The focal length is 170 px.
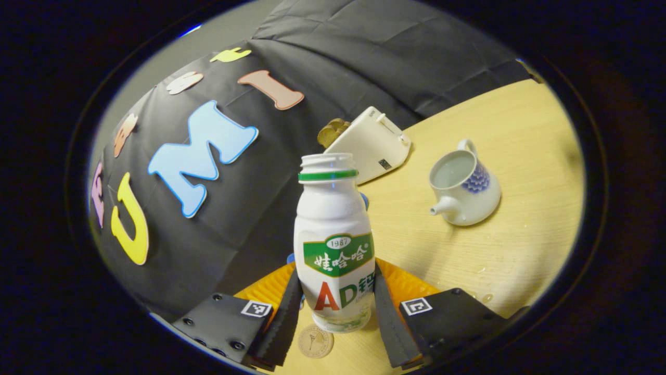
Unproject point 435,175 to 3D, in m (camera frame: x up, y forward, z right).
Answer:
(0.019, 0.156, 0.111)

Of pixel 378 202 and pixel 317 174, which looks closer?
pixel 317 174

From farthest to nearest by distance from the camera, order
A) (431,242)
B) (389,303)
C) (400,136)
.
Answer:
(400,136)
(431,242)
(389,303)

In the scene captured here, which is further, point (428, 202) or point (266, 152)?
point (266, 152)

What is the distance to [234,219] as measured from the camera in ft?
1.30

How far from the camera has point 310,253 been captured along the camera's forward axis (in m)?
0.09

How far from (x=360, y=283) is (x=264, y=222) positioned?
1.334 feet

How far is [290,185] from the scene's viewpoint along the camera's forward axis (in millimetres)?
497

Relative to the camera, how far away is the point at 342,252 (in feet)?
0.29

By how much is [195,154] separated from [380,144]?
53.1 centimetres

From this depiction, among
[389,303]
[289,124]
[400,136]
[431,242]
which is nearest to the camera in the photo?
[389,303]

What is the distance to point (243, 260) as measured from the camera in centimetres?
39.4

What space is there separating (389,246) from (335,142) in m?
0.32

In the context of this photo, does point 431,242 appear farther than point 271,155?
No

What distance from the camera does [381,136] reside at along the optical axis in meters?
0.36

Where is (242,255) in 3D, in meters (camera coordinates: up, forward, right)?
(-0.212, 0.393, -0.265)

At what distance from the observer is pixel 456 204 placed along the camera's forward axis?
4.85 inches

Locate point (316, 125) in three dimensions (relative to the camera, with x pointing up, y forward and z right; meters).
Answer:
(0.273, 0.572, -0.065)

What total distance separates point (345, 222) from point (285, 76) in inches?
30.73

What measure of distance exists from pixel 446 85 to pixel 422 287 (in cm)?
95.0

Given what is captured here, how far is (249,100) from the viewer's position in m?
0.47

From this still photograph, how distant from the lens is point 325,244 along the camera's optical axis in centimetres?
8.9

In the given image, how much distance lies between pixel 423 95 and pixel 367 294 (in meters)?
0.94
